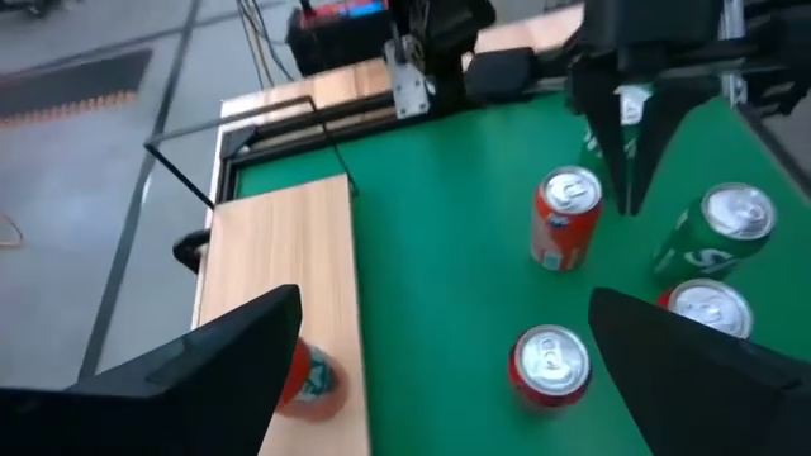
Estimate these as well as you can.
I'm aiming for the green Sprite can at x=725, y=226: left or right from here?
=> Right.
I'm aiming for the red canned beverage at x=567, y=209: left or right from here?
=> Right.
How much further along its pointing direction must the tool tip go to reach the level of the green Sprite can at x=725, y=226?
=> 0.226 m.
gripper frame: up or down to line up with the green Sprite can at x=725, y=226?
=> Down.
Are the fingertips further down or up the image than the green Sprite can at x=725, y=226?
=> Down.
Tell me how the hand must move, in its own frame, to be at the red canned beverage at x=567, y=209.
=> 0.135 m to the right, 0.055 m down and 0.269 m forward.
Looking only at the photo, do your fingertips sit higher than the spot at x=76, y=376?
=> Yes.
